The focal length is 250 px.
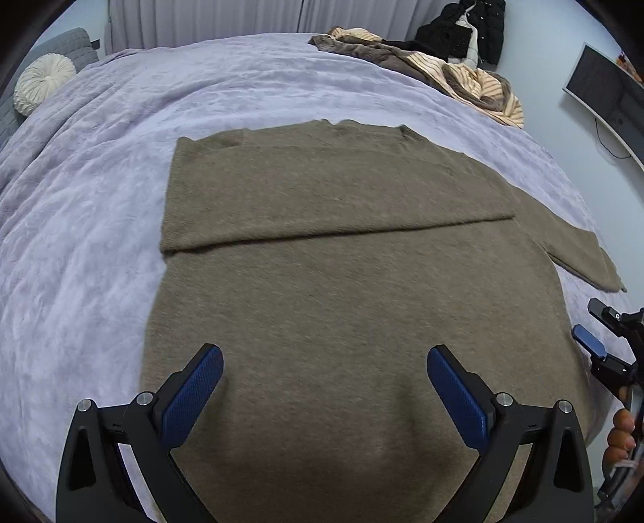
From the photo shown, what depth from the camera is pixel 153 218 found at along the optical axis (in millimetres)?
192

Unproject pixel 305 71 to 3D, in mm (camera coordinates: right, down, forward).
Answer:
(-39, -418, 383)

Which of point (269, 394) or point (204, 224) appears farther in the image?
point (204, 224)

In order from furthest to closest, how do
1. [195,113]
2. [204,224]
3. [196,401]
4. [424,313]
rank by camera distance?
[195,113] > [204,224] > [424,313] > [196,401]

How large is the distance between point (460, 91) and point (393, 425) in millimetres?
755

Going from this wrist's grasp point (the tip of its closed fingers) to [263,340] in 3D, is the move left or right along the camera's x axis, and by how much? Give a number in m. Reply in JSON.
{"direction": "left", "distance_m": 0.037}

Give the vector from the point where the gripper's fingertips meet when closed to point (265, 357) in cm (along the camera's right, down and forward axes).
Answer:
(-3.4, 1.4, 0.7)

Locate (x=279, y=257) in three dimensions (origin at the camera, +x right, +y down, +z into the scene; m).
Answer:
(-0.033, -0.013, 0.177)

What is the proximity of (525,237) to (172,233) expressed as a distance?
38.6 cm

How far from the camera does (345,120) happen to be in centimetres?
30.0

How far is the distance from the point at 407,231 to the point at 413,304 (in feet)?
0.240

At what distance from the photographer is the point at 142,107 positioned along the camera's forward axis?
30.7cm

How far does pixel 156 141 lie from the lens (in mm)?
245

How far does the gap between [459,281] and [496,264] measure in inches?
2.48

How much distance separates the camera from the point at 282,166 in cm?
23.3

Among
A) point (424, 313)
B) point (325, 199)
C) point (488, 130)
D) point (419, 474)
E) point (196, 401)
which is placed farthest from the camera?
point (488, 130)

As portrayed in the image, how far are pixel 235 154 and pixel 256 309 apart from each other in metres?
0.184

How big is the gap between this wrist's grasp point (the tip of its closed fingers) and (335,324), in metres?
0.024

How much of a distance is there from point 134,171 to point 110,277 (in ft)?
0.503

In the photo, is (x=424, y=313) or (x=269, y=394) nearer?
(x=269, y=394)

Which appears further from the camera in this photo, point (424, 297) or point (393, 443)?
point (424, 297)

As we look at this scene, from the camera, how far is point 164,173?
0.223 m

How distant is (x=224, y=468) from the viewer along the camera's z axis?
3.84 inches

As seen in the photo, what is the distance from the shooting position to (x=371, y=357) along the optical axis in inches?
5.67

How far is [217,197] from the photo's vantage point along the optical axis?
20.1cm

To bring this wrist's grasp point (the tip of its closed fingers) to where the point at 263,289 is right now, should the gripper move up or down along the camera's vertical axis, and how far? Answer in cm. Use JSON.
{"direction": "up", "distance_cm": 2.5}

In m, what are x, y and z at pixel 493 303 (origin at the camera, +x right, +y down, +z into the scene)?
(0.143, 0.025, 0.174)
